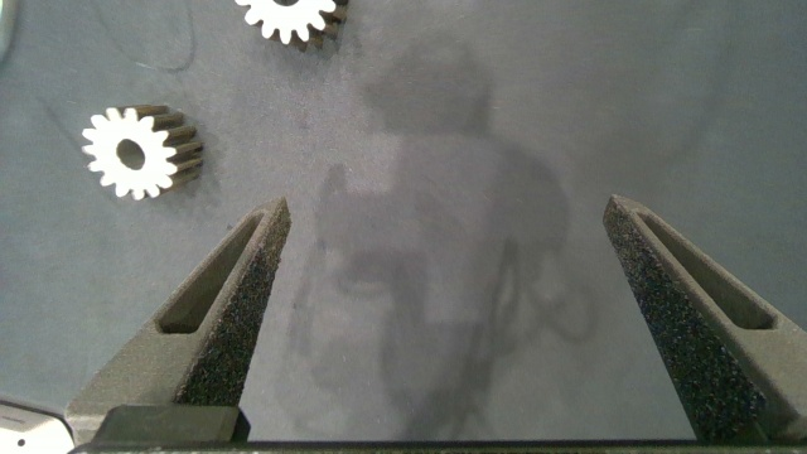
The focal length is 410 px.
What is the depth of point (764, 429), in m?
0.066
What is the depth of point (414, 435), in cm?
26.7
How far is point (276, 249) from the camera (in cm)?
11.5
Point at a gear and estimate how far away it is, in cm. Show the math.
Position in the image: (144, 150)
Opposite edges: (138, 107), (147, 193)
Size in pixels = √((147 − 138)² + (193 − 107)²) = 86 px
True size ≈ 4.0 cm
Distance = focal length × true size / size in pixels = 410 × 4.0 / 86 = 19.1 cm
